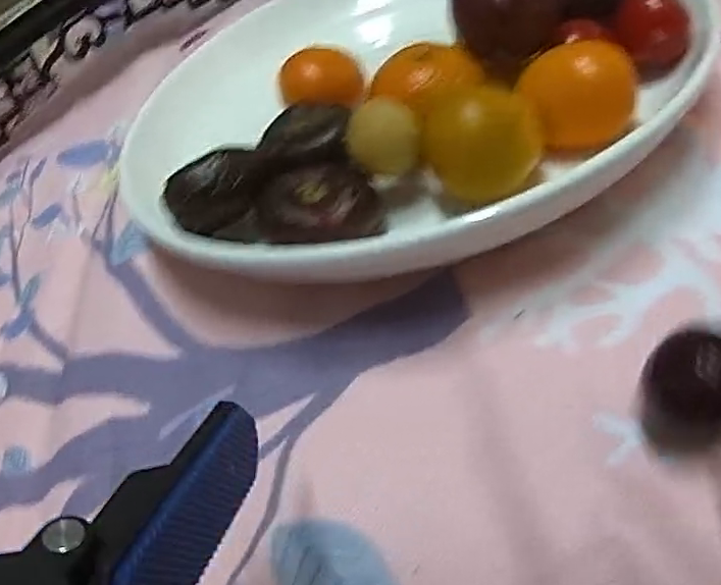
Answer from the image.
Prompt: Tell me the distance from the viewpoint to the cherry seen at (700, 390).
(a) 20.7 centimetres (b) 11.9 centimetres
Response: b

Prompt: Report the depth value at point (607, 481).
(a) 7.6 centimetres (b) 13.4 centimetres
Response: b

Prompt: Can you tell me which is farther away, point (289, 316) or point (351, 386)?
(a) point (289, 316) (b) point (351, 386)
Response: a

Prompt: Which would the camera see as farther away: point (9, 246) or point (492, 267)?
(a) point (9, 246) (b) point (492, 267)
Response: a

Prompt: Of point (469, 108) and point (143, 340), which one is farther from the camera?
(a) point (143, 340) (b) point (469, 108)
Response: a

